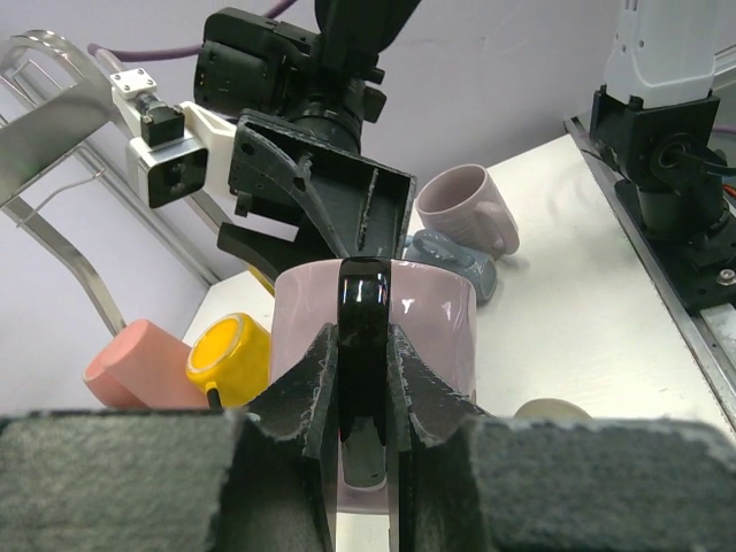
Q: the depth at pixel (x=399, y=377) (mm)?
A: 100 millimeters
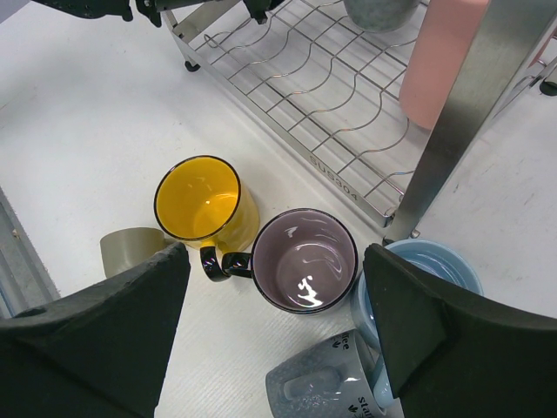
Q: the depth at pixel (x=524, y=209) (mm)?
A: 343 millimeters
